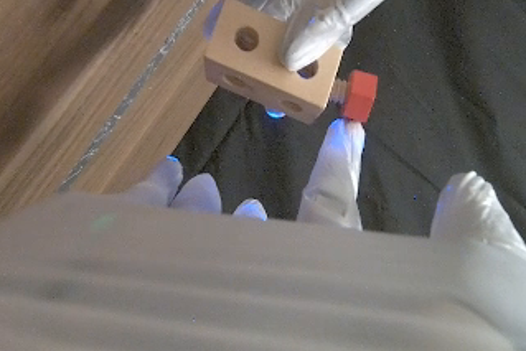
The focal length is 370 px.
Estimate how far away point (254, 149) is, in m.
0.584
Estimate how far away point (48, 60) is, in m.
0.194
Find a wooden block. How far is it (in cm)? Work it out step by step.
Location: (248, 71)
Edges: (213, 36), (330, 91)
Size in pixels = √((330 − 213)² + (91 − 36)²) = 129 px
Real size ≈ 6.1 cm
Depth = focal length × real size ÷ size in pixels = 370 × 6.1 ÷ 129 = 17.5 cm
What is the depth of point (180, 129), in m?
0.524
